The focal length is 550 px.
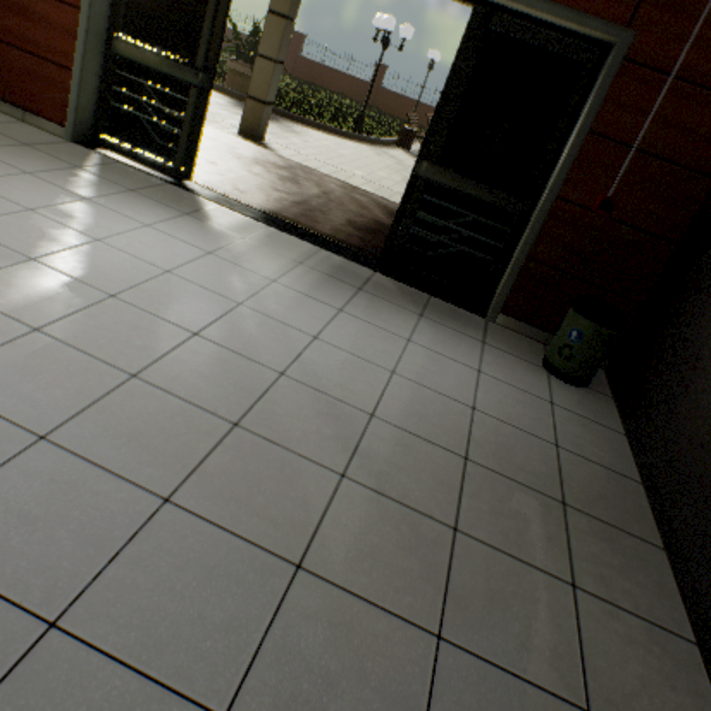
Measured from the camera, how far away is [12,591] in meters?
1.56

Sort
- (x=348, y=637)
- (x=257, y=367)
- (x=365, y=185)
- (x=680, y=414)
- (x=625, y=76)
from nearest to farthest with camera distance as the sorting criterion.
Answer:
(x=348, y=637) → (x=257, y=367) → (x=680, y=414) → (x=625, y=76) → (x=365, y=185)

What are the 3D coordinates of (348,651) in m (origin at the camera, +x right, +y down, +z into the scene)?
(-0.02, 0.86, 1.72)

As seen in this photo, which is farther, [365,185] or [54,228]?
[365,185]

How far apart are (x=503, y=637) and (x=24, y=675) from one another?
1.39 m

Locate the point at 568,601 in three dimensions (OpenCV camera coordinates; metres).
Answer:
(0.81, 0.92, 2.17)

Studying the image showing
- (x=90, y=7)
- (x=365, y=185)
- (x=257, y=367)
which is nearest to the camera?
(x=257, y=367)

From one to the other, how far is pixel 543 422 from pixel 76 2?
4.88 meters

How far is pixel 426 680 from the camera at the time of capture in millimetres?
1726

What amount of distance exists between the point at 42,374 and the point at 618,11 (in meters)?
3.98

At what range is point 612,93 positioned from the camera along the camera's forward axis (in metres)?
3.59

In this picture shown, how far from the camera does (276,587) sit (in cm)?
182

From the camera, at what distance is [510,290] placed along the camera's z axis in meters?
4.32

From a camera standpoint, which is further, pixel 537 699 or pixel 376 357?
pixel 376 357

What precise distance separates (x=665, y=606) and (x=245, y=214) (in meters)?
3.97

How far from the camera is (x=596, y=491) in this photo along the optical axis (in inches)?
113

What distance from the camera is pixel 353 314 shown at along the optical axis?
3.72m

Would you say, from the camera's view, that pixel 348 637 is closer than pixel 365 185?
Yes

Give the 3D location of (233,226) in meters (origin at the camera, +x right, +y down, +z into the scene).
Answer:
(-0.98, -1.06, 4.39)

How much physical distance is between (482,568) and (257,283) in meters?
2.26

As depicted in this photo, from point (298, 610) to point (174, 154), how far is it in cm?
436

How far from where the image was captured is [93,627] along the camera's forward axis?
155 cm

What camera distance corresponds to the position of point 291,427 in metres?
2.50
